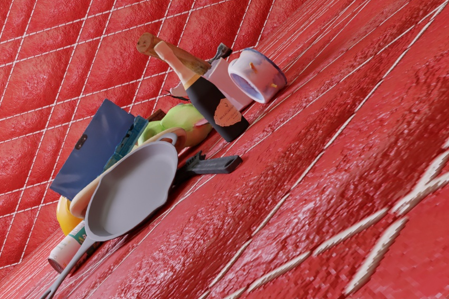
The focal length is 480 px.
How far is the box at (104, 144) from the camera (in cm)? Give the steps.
Endpoints: (126, 112), (69, 200)
True size ≈ 21.6 cm
Size in pixels = √((126 - 69)² + (200 - 112)²) = 105 px
Distance from the camera = focal length · true size / size in pixels = 480 · 21.6 / 105 = 98.7 cm
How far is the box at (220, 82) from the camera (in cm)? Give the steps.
Endpoints: (173, 95), (226, 61)
True size ≈ 12.1 cm
Size in pixels = √((226 - 173)² + (95 - 61)²) = 63 px
Distance from the camera = focal length · true size / size in pixels = 480 · 12.1 / 63 = 92.2 cm
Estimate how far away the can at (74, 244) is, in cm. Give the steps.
Endpoints: (47, 259), (84, 223)
True size ≈ 9.5 cm
Size in pixels = √((84 - 47)² + (259 - 223)²) = 52 px
Distance from the camera = focal length · true size / size in pixels = 480 · 9.5 / 52 = 87.7 cm
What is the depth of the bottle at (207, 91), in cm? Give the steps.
Endpoints: (156, 44), (240, 134)
True size ≈ 18.8 cm
Size in pixels = √((240 - 156)² + (134 - 44)²) = 123 px
Distance from the camera = focal length · true size / size in pixels = 480 · 18.8 / 123 = 73.4 cm
